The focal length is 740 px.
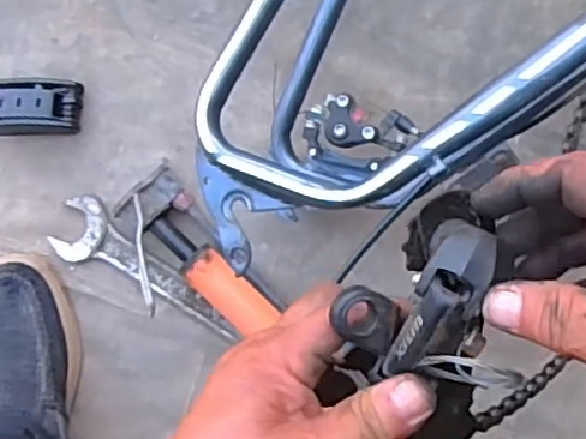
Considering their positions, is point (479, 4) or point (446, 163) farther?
point (479, 4)

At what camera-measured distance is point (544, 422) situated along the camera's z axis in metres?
0.645

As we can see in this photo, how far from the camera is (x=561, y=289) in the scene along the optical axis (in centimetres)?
26.6

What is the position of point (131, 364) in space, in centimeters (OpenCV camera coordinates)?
(-14.0, 12.5, 66.6)

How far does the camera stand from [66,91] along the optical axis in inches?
25.05

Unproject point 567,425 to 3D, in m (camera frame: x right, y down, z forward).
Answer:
(0.240, 0.178, 0.643)

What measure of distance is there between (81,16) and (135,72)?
0.068 metres

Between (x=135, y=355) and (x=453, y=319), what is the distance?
17.31 inches

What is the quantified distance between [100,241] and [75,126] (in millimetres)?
102

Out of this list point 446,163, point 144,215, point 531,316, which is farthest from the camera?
point 144,215

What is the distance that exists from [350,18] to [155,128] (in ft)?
0.642

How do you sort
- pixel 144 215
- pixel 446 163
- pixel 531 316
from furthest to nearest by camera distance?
pixel 144 215, pixel 446 163, pixel 531 316

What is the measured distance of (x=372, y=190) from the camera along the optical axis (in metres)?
0.437

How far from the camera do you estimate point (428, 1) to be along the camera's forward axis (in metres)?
0.624

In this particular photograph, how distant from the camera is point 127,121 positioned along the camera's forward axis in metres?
0.652

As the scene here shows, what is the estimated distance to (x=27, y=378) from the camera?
0.616 meters

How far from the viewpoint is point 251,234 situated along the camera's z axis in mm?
647

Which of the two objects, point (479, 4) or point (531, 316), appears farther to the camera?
point (479, 4)

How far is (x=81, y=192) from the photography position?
658 millimetres

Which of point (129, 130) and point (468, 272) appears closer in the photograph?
point (468, 272)

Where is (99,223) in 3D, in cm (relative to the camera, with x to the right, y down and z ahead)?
(-16.7, 0.2, 65.5)

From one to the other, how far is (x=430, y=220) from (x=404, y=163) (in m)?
0.132

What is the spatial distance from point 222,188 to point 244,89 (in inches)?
7.83
